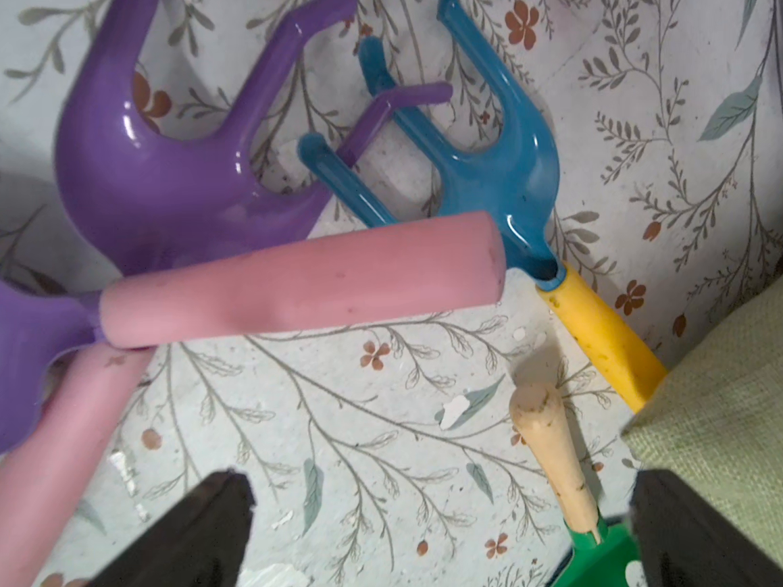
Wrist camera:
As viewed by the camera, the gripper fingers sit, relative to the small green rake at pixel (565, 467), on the left.
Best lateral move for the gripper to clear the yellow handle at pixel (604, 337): left.
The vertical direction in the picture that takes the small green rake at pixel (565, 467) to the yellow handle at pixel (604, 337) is up.
